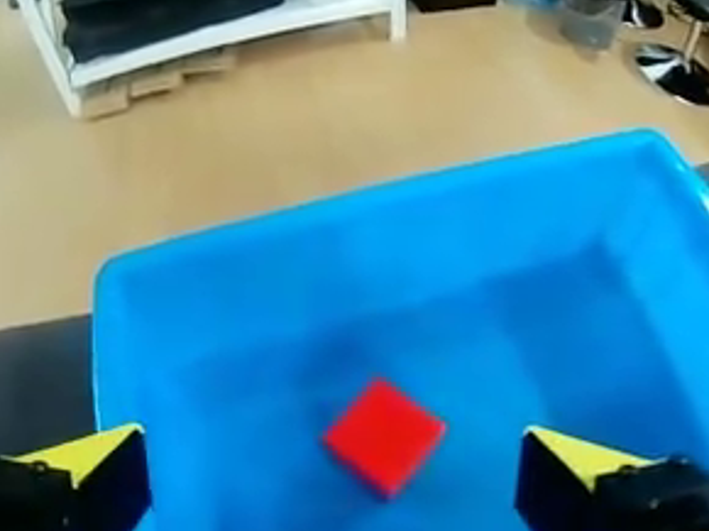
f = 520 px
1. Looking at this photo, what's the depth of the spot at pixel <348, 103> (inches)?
54.2 inches.
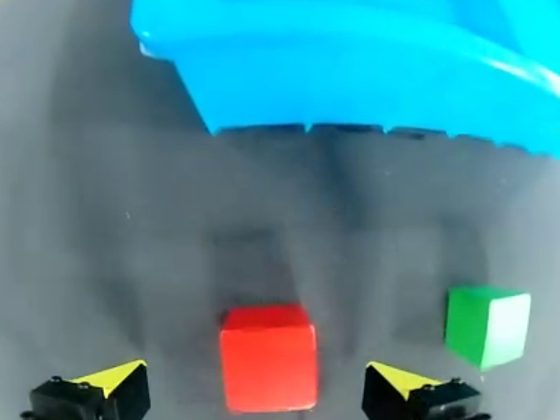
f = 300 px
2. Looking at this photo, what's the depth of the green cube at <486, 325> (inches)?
3.5 inches.
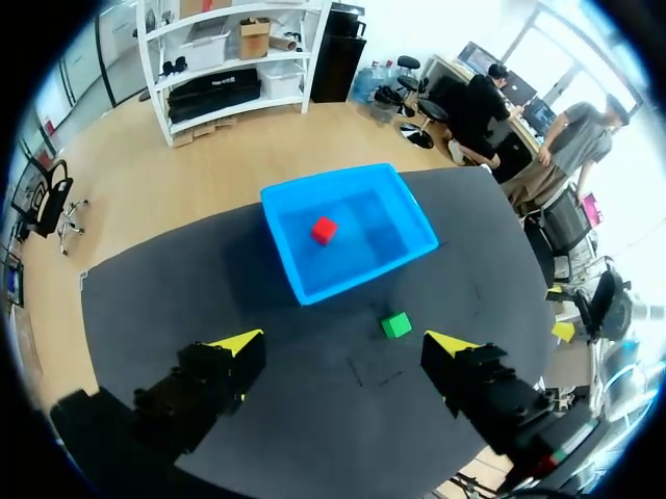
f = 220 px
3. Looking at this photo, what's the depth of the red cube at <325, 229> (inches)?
12.5 inches.
